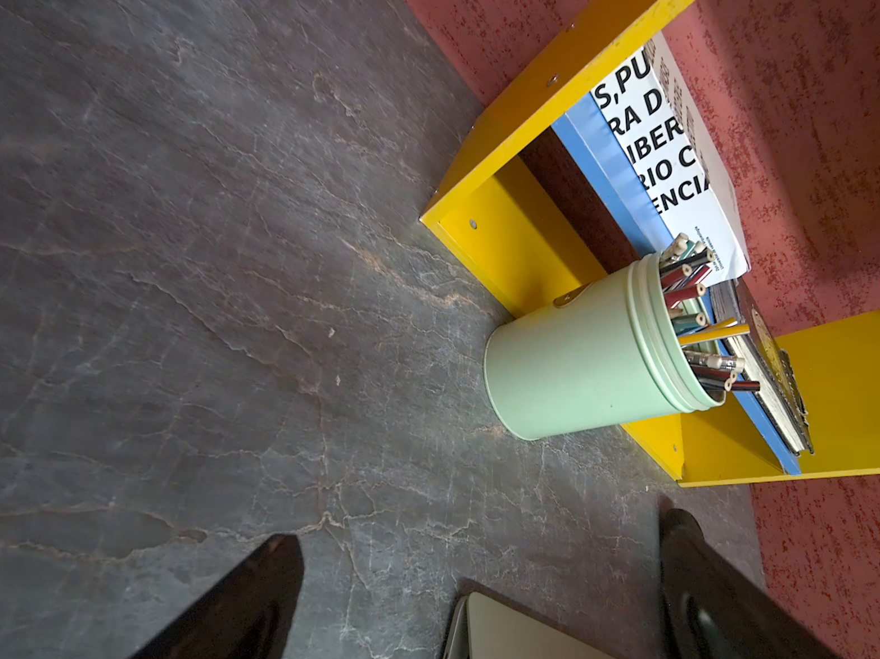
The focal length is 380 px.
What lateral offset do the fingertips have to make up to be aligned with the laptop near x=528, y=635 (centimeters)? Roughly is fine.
3 right
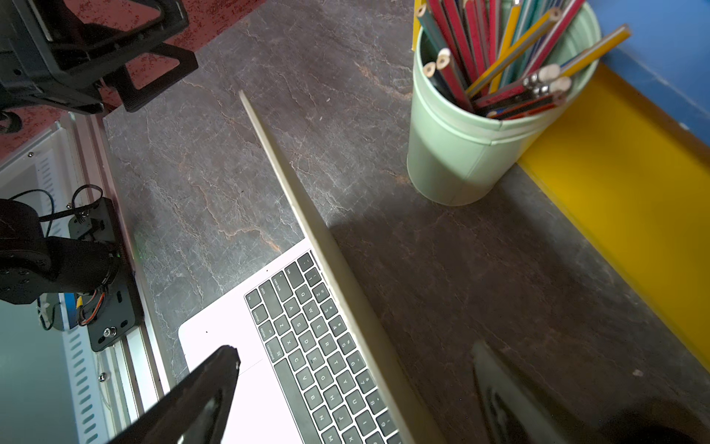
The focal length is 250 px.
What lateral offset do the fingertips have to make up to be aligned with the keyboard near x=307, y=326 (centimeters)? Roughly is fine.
5 left
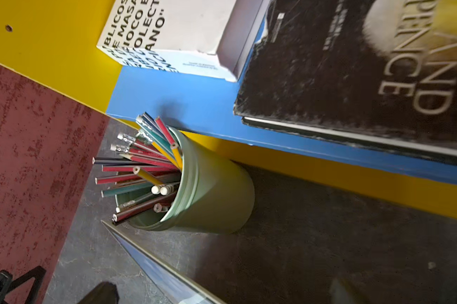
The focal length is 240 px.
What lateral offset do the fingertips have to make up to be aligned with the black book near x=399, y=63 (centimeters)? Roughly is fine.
10 right
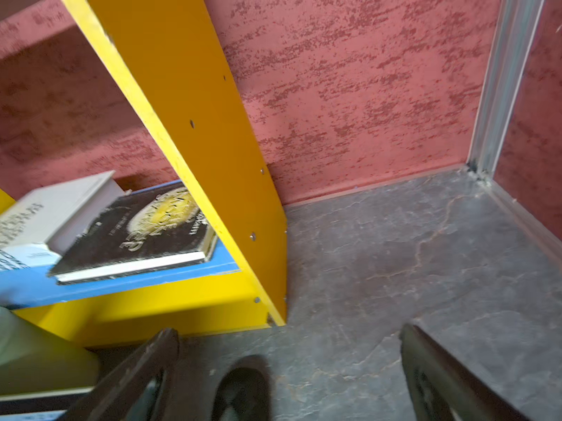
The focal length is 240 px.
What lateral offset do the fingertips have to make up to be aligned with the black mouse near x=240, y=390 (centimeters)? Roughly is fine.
5 left
